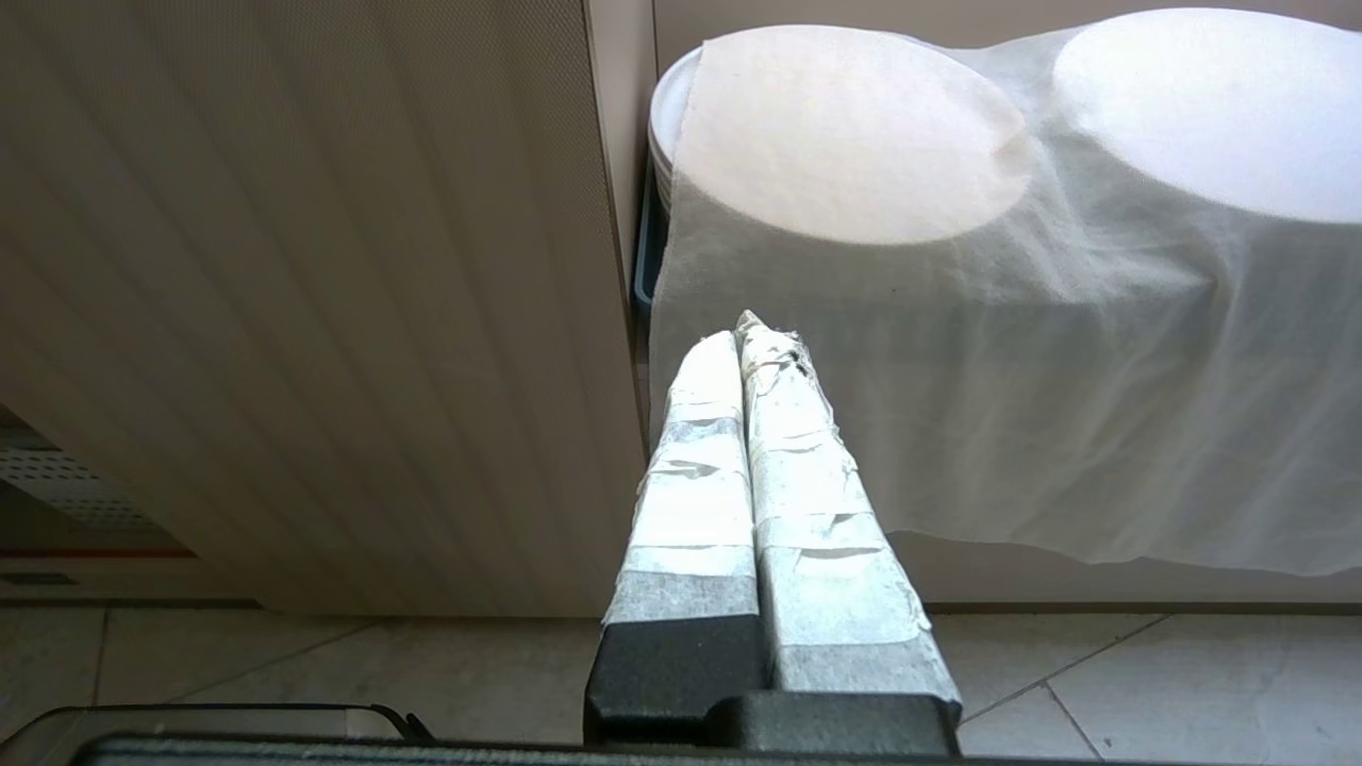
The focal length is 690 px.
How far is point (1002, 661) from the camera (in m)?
0.678
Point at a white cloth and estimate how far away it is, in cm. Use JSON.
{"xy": [1070, 310], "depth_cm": 36.6}
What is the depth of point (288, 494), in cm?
51.2
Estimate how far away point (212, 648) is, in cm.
72.8
